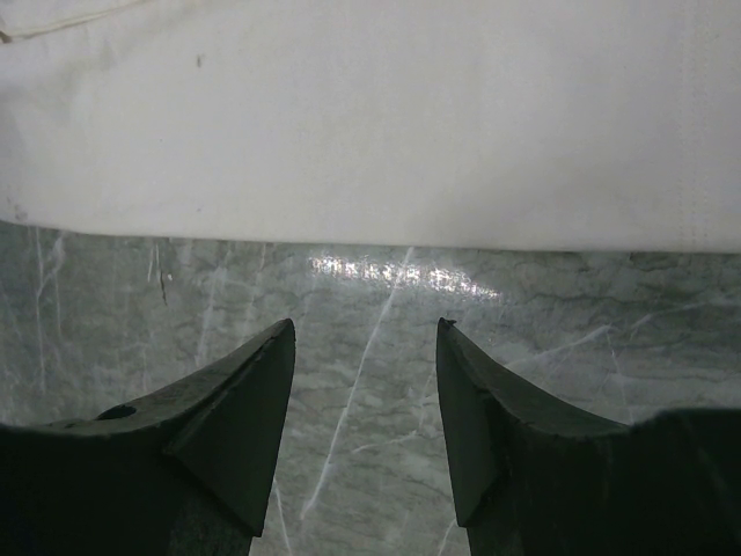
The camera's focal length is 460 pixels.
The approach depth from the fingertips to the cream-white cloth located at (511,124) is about 6.7 cm.
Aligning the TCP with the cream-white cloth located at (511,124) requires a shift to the right.
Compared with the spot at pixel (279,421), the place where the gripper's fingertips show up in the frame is higher.
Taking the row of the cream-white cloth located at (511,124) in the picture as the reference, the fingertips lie below it.
